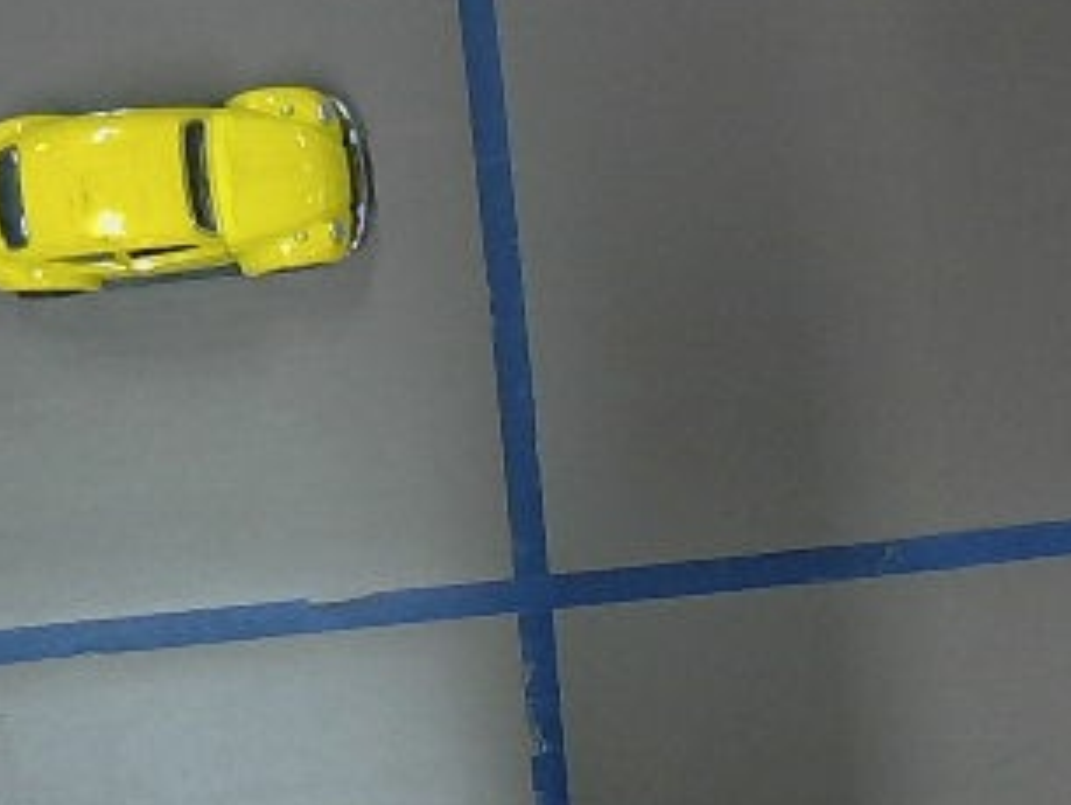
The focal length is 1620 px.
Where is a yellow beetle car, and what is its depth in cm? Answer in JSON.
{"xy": [64, 201], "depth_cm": 42.3}
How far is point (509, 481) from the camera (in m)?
0.460
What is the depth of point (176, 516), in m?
0.462
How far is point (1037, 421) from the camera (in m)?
0.457
